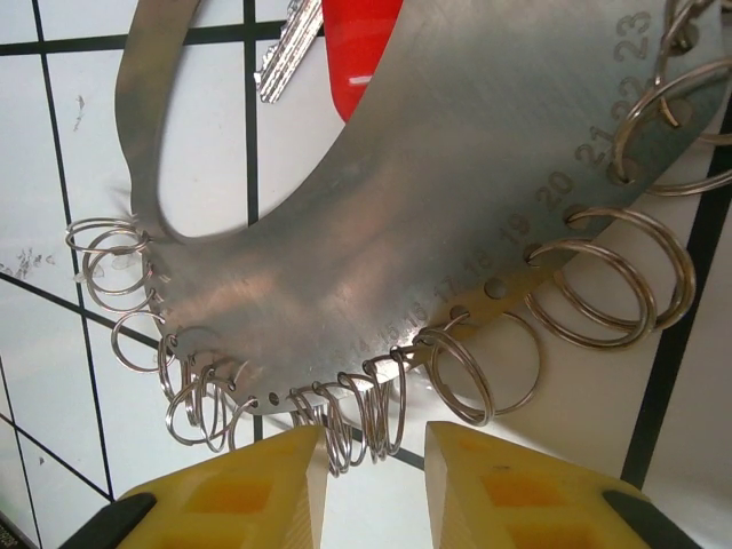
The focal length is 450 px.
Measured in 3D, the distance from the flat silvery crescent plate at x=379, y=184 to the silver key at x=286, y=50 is 41 millimetres.
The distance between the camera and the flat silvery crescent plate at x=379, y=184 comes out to 92 millimetres.
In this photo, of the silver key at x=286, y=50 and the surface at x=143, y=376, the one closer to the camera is the silver key at x=286, y=50.
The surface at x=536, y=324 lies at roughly 89 millimetres from the camera.
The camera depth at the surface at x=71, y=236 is 177 millimetres.
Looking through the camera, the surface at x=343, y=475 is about 129 millimetres away.
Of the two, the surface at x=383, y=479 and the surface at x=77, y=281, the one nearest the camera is the surface at x=383, y=479.
